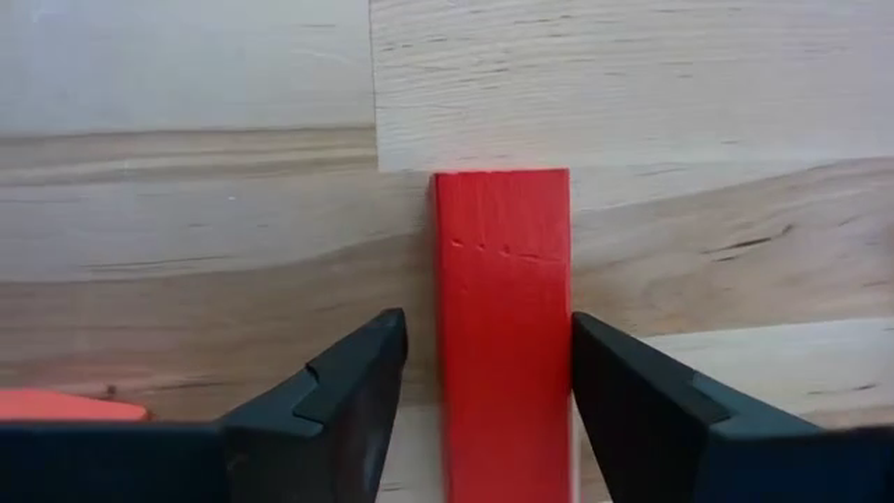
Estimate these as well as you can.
fingertips → the red block @ <504, 228>: 0.03 m
